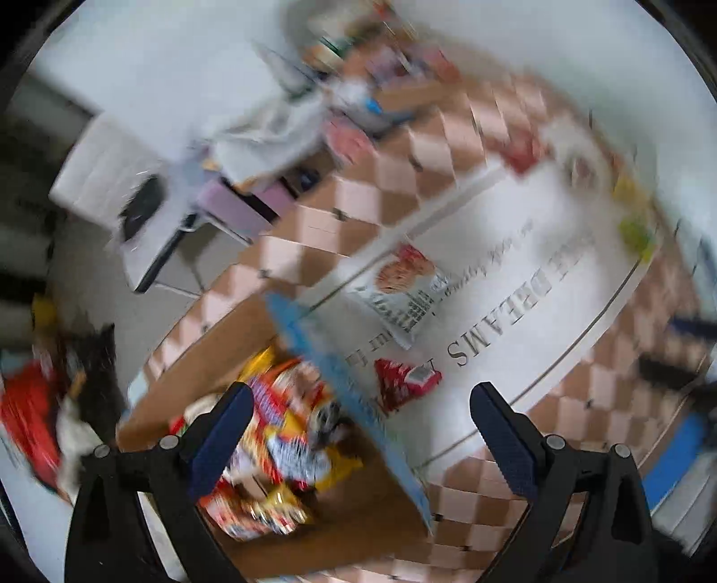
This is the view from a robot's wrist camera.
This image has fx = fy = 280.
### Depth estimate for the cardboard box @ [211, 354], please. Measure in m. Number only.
0.235

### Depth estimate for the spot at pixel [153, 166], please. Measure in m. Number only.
0.736

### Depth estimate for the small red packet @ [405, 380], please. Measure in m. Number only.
0.281

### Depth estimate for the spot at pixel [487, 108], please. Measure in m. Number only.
0.299

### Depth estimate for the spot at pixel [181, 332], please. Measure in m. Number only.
0.340

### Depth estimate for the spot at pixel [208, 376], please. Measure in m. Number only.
0.267

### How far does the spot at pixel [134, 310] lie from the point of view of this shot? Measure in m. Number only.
1.237

